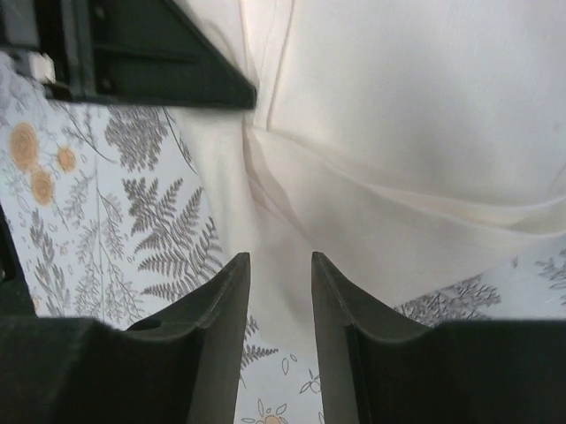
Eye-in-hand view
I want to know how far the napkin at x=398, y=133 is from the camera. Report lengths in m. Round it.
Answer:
0.17 meters.
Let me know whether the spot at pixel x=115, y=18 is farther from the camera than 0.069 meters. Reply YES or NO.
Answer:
YES.
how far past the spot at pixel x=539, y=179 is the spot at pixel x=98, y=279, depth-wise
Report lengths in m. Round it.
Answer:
0.12 meters.
